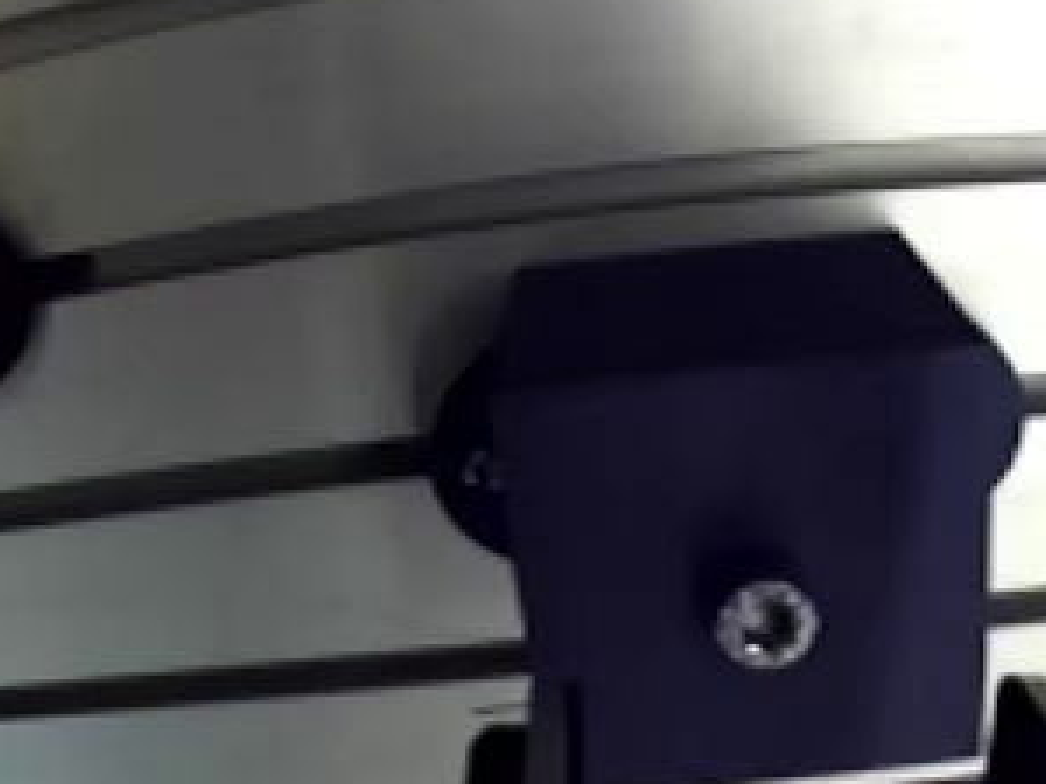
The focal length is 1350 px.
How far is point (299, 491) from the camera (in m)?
0.281
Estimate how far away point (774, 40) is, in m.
0.232
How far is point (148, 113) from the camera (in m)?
0.242
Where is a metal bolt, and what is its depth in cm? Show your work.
Position in the image: (764, 631)
Opposite edges: (733, 592), (800, 659)
Size in the image = √((800 - 733)² + (659 - 592)²) = 95 px
True size ≈ 1.5 cm
Distance from the camera = focal length · true size / size in the image = 1350 · 1.5 / 95 = 21.3 cm
